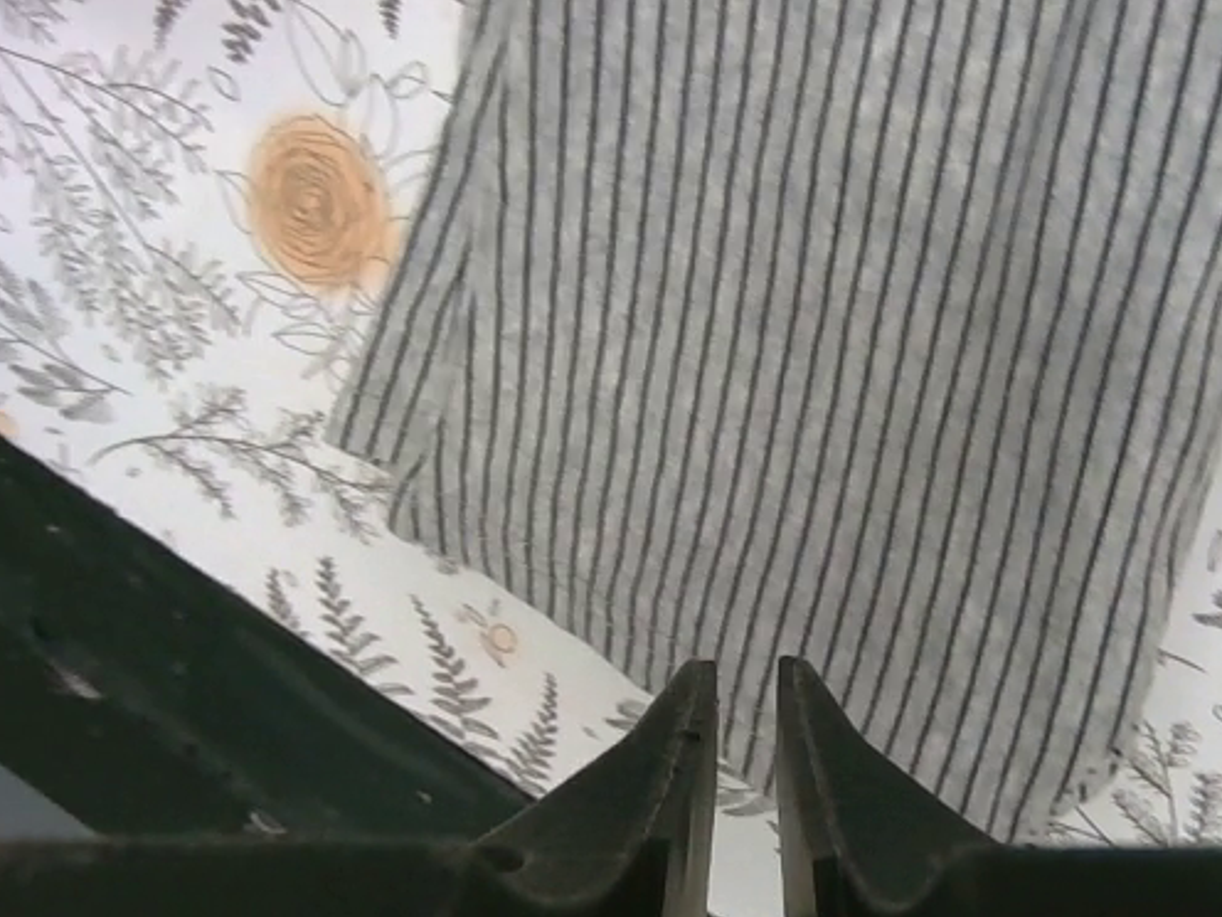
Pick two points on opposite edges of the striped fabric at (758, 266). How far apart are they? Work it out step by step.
Actual size ≈ 17.7 cm
Endpoints: (438, 163), (1221, 415)
Size in the image = √((1221 − 438)² + (415 − 163)²) = 823 px
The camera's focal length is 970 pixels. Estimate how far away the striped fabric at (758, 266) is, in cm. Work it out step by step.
Distance = focal length × actual size ÷ size in the image = 970 × 17.7 ÷ 823 = 20.9 cm
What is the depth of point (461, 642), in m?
0.258
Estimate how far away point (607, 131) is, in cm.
20.4
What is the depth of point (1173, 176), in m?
0.178
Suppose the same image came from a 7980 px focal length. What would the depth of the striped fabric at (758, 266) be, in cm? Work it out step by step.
Distance = focal length × actual size ÷ size in the image = 7980 × 17.7 ÷ 823 = 171.6 cm
